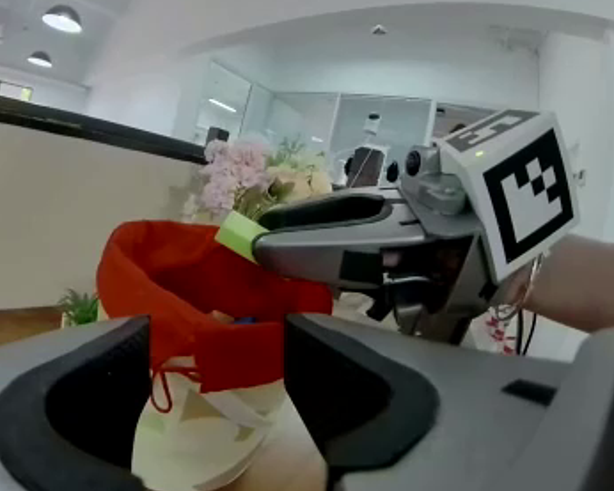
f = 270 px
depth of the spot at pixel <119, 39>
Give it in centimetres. 274.1
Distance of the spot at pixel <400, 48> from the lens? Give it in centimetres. 294.5
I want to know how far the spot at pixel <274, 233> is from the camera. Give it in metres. 0.172
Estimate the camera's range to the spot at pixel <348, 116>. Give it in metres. 3.569
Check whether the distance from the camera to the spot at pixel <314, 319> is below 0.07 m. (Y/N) N.
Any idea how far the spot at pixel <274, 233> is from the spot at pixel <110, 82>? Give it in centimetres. 502.3
